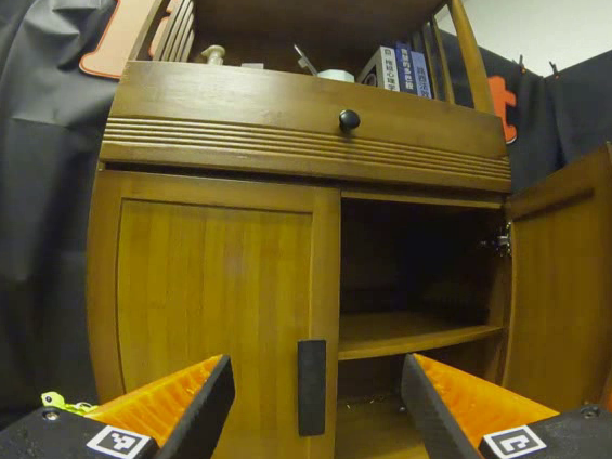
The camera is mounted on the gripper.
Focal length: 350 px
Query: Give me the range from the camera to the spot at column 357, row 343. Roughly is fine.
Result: 0.41 metres
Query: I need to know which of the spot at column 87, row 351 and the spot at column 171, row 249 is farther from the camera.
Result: the spot at column 87, row 351
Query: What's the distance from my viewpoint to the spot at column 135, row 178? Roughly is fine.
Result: 0.31 metres
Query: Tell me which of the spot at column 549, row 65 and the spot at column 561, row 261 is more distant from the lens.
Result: the spot at column 549, row 65
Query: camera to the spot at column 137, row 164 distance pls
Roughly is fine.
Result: 0.32 metres
